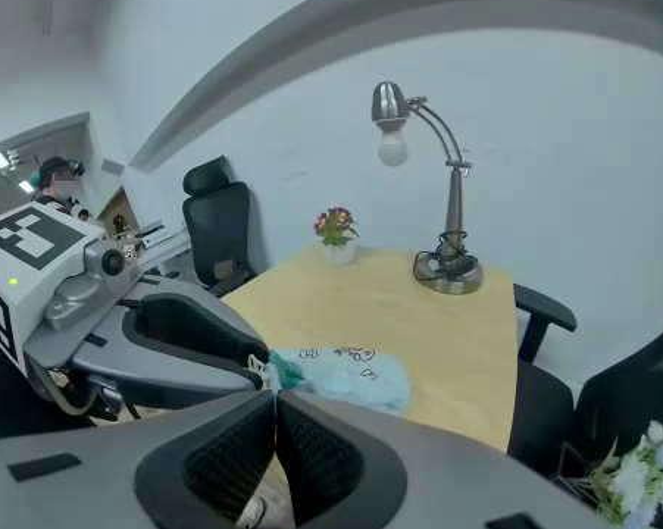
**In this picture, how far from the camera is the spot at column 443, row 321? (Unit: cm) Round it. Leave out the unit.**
39

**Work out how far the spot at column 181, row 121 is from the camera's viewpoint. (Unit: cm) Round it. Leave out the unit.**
102

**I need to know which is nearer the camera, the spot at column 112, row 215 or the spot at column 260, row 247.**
spot at column 260, row 247

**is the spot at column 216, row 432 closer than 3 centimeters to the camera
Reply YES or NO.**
NO

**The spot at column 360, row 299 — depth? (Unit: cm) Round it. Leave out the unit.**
48

